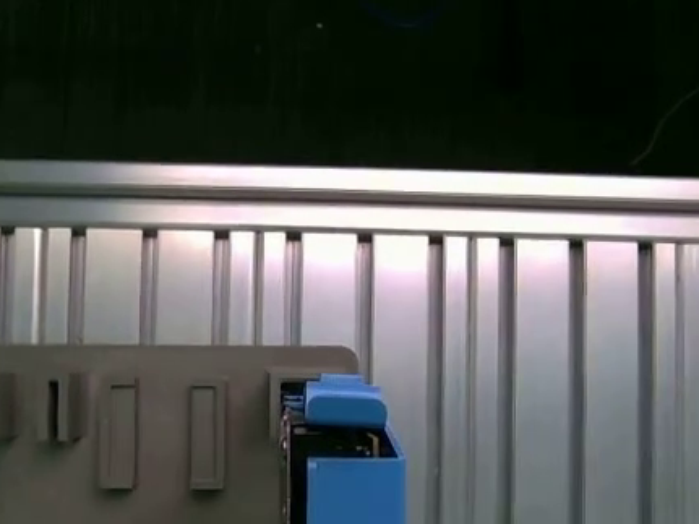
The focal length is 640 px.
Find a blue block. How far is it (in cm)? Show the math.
Location: (357, 493)
Edges: (307, 509), (404, 509)
Size in the image = 404 - 307 = 97 px
Physical size: about 1.9 cm
Depth = focal length * physical size / size in the image = 640 * 1.9 / 97 = 12.5 cm
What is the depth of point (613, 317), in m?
0.358
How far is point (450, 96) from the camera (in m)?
1.179
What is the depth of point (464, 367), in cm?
35.6
